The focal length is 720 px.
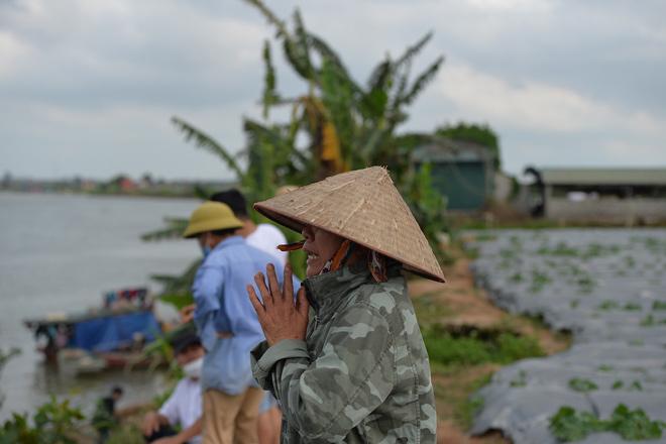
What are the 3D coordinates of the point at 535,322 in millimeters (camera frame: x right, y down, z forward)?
(2860, 1419, 10234)

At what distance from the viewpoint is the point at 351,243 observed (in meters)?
1.90

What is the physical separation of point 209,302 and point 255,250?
38 cm

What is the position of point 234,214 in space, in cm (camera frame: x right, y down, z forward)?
(-56, -4, 411)

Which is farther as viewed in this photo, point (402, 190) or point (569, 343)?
point (402, 190)

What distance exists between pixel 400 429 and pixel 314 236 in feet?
1.80

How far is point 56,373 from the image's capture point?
59.6 feet

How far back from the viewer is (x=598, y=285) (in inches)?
462

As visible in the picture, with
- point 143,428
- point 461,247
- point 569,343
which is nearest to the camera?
point 143,428

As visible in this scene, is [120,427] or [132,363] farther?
[132,363]

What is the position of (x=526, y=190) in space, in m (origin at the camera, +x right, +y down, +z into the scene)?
(8.36, -1.38, 31.33)

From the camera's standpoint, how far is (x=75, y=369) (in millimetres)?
17594

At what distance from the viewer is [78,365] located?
1755cm

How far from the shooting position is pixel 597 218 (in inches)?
1104

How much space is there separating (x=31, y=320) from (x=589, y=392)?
657 inches

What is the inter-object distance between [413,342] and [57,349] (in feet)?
60.9

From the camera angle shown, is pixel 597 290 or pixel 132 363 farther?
pixel 132 363

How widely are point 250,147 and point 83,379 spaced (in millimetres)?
10500

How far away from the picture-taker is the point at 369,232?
1839 millimetres

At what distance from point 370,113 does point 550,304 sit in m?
4.00

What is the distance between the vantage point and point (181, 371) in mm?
7973

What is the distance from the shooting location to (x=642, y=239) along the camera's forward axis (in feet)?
65.1

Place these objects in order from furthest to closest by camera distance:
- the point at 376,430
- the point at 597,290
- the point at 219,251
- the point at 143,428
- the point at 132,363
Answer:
the point at 132,363
the point at 597,290
the point at 143,428
the point at 219,251
the point at 376,430
